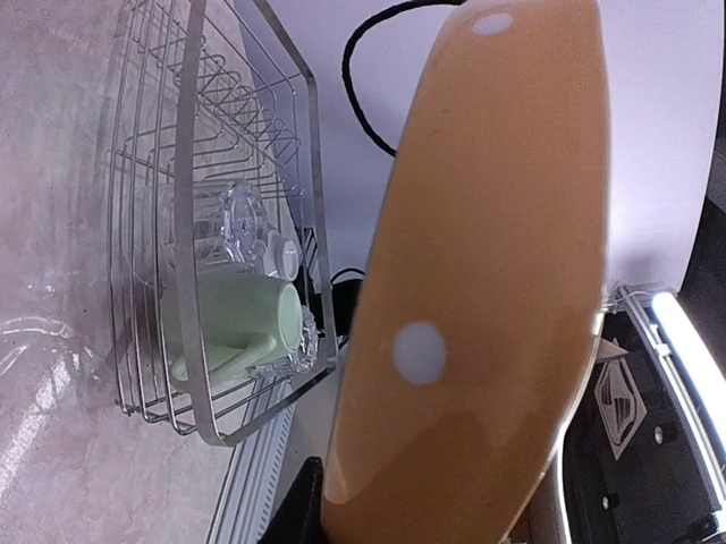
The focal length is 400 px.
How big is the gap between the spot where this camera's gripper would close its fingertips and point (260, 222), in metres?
0.238

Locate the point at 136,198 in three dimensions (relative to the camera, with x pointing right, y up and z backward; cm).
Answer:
(-20.0, 6.5, -31.0)

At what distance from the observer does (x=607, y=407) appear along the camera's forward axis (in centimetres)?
339.8

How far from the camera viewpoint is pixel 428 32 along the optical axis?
0.573 m

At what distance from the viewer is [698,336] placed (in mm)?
592

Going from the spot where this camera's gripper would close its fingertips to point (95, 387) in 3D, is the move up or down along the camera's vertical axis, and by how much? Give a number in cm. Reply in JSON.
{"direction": "down", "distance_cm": 3.3}

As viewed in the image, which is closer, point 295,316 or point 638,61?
point 295,316

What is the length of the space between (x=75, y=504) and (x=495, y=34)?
326 millimetres

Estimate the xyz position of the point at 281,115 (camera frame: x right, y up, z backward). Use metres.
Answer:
(-0.146, 0.281, -0.667)

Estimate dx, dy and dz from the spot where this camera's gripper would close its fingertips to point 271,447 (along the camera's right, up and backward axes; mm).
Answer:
(-132, -195, -426)

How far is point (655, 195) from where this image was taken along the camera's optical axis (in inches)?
27.73

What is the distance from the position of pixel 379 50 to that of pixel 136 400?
60.9 cm

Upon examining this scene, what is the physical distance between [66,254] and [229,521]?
0.335 m

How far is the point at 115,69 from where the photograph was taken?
0.273 meters

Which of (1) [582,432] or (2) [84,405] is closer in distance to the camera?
(2) [84,405]

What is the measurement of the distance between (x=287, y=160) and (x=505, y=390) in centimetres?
72.5

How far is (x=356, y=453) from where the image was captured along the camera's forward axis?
57 mm

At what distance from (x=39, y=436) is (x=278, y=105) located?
0.624m

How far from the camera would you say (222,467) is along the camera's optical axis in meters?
0.392

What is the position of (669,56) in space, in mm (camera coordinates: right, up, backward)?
(584, 414, -528)

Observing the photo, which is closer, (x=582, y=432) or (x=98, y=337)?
(x=98, y=337)

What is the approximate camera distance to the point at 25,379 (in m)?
0.179

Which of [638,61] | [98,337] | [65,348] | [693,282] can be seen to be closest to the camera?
[65,348]

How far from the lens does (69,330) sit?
224 mm

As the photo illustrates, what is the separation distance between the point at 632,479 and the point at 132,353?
4.258 meters

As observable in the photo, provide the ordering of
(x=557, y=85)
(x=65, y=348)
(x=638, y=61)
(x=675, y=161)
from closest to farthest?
(x=557, y=85) < (x=65, y=348) < (x=638, y=61) < (x=675, y=161)

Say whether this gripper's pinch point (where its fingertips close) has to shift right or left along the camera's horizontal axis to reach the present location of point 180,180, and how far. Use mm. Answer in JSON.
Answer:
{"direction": "left", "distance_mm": 108}
